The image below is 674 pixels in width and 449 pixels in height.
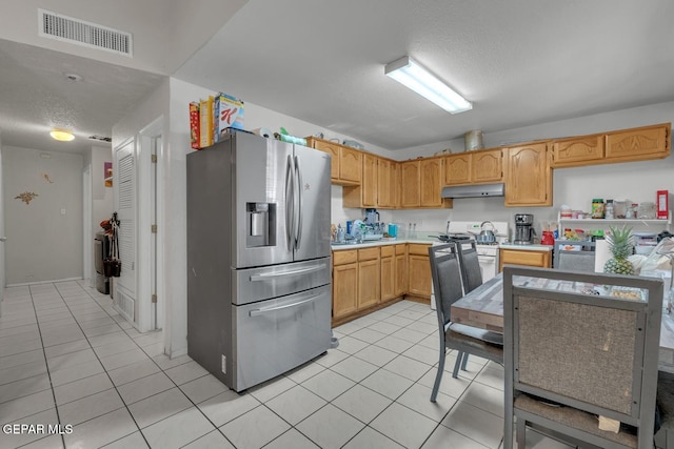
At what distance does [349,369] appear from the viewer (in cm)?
241

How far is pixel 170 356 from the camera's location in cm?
258

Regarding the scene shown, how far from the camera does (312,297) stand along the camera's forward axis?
251 centimetres

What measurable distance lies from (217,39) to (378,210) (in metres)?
3.46

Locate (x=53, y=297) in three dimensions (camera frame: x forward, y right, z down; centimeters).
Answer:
(451, -431, 110)

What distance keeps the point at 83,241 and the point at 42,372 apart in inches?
173

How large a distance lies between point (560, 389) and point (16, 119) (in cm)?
586

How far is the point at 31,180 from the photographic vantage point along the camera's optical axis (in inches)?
206

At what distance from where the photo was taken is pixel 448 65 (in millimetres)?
2414

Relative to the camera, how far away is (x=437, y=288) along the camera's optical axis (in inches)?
75.8

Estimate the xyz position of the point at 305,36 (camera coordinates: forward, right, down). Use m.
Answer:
(2.04, -0.21, -1.30)

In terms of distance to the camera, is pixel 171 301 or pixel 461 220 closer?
pixel 171 301

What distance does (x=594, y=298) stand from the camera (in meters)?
1.01

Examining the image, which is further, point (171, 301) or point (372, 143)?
point (372, 143)

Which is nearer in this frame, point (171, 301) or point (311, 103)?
point (171, 301)

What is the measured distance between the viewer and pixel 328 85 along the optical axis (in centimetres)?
278

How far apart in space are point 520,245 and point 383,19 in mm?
3010

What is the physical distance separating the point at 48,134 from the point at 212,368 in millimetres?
4588

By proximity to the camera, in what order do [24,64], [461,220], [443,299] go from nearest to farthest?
[443,299] → [24,64] → [461,220]

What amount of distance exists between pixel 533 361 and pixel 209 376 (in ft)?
7.15

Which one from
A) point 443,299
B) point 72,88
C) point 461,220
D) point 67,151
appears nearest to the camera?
point 443,299

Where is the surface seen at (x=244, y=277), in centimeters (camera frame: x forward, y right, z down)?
(206, -64, 37)

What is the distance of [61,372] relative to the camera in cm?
233
